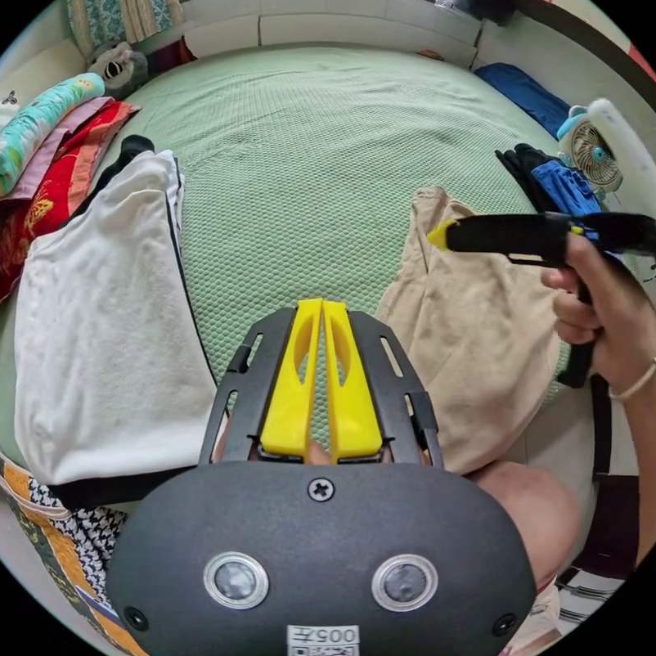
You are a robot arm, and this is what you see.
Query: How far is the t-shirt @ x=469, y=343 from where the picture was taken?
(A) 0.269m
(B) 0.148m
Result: A
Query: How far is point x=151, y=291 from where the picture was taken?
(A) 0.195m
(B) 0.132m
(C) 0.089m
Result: A
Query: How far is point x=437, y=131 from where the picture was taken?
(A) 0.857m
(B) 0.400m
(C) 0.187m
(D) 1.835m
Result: B
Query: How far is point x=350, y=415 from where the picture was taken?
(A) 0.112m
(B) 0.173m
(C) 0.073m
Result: C
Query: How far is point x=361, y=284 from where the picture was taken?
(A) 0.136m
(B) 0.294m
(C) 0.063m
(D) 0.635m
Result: B
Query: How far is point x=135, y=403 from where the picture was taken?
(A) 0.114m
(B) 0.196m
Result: B
